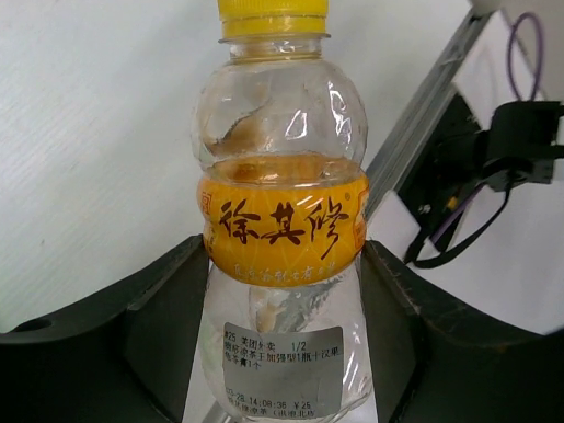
Query: Depth reading at the spot at column 353, row 57?
Result: 46.6 centimetres
Query: What's farther from the viewpoint: the spot at column 127, row 2 or the spot at column 318, row 166?
Result: The spot at column 127, row 2
Query: Can you tell me whether the spot at column 62, row 389 or the spot at column 210, row 105 is closer to the camera?
Result: The spot at column 62, row 389
Query: The spot at column 127, row 2 is how far from the spot at column 210, row 105?
Result: 26.7 centimetres
Query: camera to the spot at column 238, row 84 distance pls
Result: 11.6 centimetres
Query: Is the spot at column 307, row 189 less than 8 centimetres out from the lens? (yes/no)
Result: No
Query: What's the 3D distance the spot at column 307, row 189 to the spot at column 62, row 389?
Result: 7.1 centimetres
